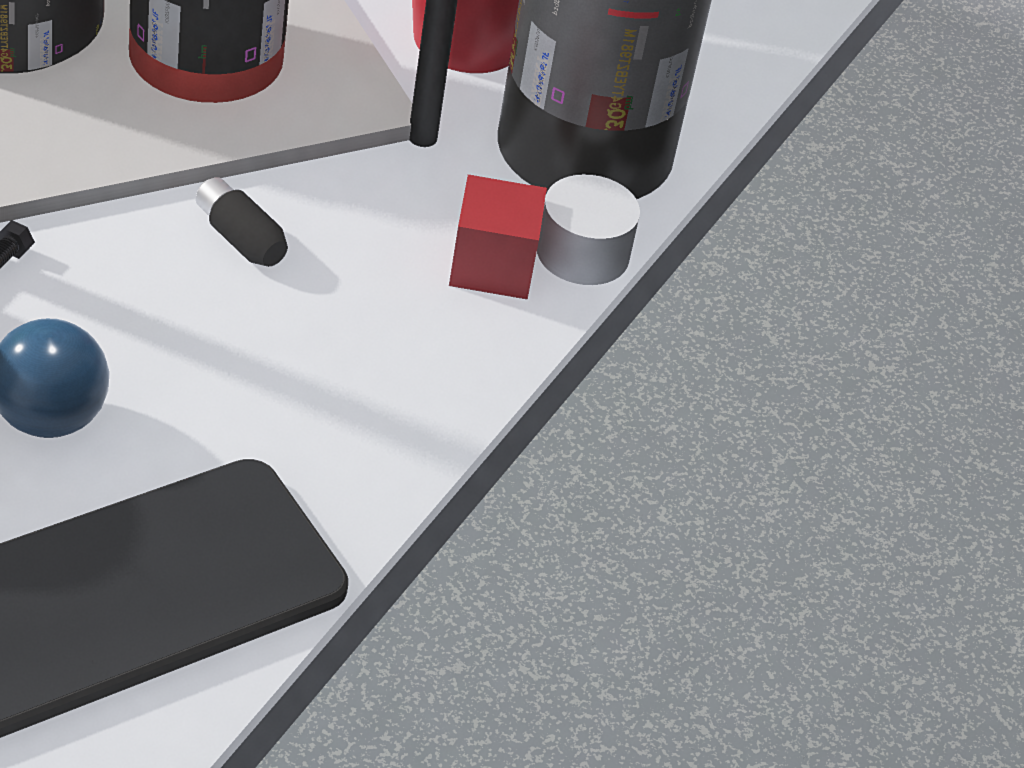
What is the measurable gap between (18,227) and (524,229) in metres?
0.195

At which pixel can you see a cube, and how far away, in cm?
[497,236], 96.5 cm

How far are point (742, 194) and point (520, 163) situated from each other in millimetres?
1075

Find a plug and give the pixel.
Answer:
[242, 222]

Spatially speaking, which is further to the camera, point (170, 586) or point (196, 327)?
point (196, 327)

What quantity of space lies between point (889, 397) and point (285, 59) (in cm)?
97.5

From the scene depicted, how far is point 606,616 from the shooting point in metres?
1.746

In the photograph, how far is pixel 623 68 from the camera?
98.2 cm

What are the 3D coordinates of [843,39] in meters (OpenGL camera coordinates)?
(0.152, 0.157, -1.139)

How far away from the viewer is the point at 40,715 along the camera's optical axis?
80.9 cm

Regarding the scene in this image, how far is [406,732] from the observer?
5.422ft

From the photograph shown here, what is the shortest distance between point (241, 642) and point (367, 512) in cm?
7.8

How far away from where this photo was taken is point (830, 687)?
1728mm

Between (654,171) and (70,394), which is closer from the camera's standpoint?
(70,394)

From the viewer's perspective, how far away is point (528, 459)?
6.045 feet

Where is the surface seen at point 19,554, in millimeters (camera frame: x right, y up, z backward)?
(-168, -58, -851)

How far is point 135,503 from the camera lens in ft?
2.866

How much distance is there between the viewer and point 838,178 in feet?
6.962
